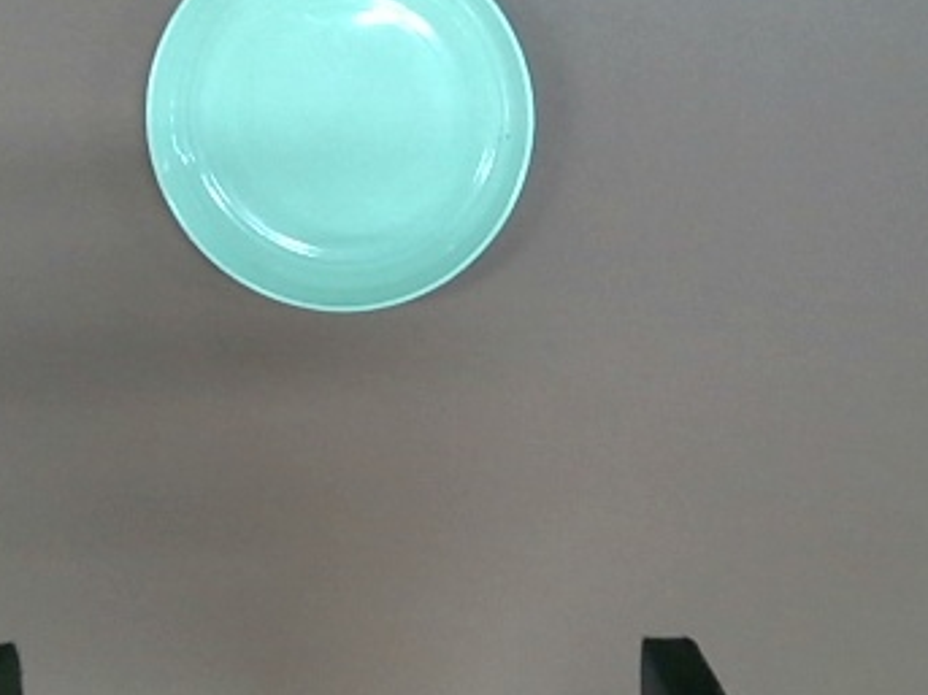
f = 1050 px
**from the fingertips, is the plate at (336, 82) under 8 in away
Return a boolean.**
False

